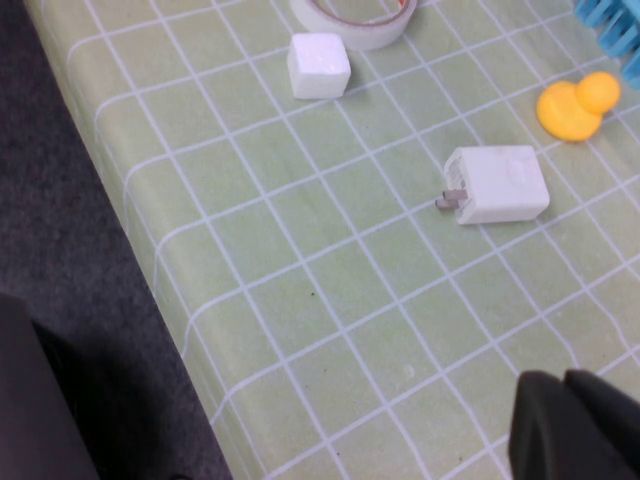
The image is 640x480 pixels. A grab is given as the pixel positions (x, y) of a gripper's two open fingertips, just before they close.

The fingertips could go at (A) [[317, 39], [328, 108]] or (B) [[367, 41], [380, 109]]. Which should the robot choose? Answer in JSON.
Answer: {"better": "A", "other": "misses"}

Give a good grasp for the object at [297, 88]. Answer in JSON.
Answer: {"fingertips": [[273, 75], [355, 71]]}

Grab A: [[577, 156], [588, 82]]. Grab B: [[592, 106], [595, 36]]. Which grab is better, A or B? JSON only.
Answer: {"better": "A", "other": "finger_hits_object"}

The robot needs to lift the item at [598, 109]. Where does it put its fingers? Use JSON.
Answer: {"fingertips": [[519, 84], [622, 133]]}

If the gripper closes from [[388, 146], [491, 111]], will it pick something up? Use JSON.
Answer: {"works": false, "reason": "misses"}

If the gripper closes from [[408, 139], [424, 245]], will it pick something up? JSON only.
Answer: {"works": false, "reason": "misses"}

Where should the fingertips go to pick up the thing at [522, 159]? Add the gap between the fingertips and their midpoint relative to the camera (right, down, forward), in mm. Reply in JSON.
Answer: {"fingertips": [[437, 144], [534, 243]], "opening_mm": 88, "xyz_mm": [111, -35, 390]}

